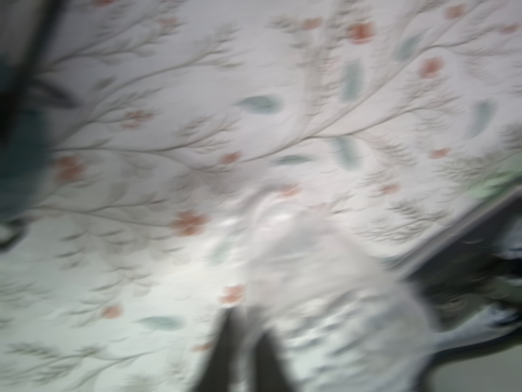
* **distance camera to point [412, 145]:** 166 millimetres
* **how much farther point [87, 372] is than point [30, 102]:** 45 millimetres
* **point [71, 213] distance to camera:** 122 millimetres
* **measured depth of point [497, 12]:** 156 millimetres
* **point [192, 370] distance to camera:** 170 millimetres
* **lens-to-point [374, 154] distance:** 160 millimetres
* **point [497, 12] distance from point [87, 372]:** 363 millimetres
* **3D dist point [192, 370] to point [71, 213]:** 141 millimetres
